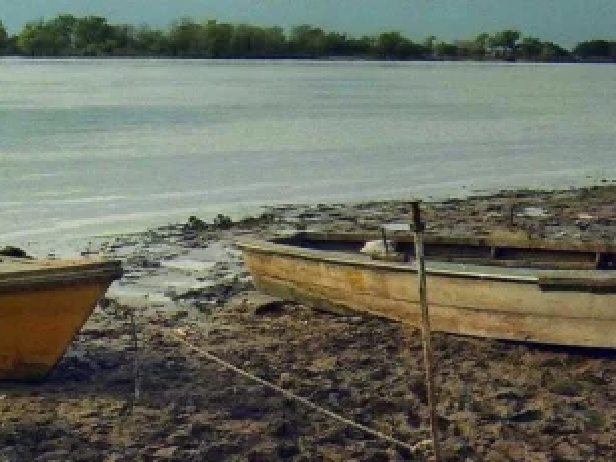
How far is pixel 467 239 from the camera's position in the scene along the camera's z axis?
11426 mm

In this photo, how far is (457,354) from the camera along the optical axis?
940cm

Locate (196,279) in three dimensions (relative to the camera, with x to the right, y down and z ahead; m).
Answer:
(-1.29, 0.56, 12.89)

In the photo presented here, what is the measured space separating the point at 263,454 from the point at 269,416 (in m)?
0.80

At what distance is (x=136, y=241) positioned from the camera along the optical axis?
15746mm

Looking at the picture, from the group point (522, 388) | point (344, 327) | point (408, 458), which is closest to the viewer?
point (408, 458)

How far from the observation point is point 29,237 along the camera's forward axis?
1646 cm

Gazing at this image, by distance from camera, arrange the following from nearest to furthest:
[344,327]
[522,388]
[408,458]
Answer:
[408,458] → [522,388] → [344,327]

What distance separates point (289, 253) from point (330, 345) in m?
1.49

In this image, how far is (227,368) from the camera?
896cm

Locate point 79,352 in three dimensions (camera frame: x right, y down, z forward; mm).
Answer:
(-1973, 1049, 9527)

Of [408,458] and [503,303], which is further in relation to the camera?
[503,303]

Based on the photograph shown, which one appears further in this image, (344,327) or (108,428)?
(344,327)

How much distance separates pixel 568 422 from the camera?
25.3ft

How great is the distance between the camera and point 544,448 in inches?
283

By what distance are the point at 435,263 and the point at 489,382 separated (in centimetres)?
164

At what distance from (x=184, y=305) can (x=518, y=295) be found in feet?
12.2

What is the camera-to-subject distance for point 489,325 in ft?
31.1

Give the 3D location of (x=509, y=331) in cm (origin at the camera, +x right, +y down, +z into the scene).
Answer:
(165, 83, 937)

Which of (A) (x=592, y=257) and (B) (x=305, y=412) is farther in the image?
(A) (x=592, y=257)

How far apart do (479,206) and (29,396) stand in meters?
12.0

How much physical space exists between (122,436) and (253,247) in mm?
4243

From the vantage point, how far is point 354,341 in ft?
32.4
